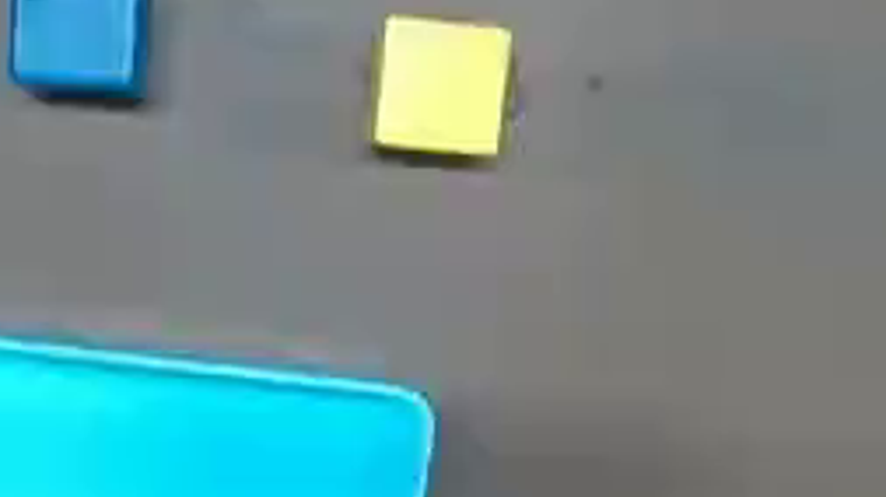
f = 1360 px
[request] Which way could the yellow block at [439, 78] slide in the image and risk hitting the blue block at [75, 8], left or right?
[reply] left
[request] If the yellow block at [439, 78] slid steadily leftward across the picture while the blue block at [75, 8] stayed put, would their side-to-side gap shrink at first?
[reply] yes
